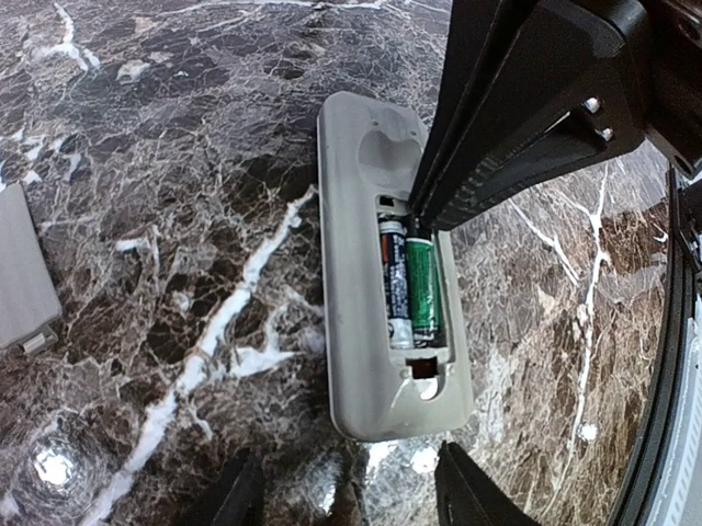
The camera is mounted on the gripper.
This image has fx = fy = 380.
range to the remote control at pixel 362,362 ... 104 millimetres
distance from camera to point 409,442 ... 120 millimetres
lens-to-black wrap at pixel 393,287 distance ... 115 millimetres
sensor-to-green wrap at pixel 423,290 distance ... 117 millimetres
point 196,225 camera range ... 119 millimetres
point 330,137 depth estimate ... 130 millimetres
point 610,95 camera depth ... 64 millimetres
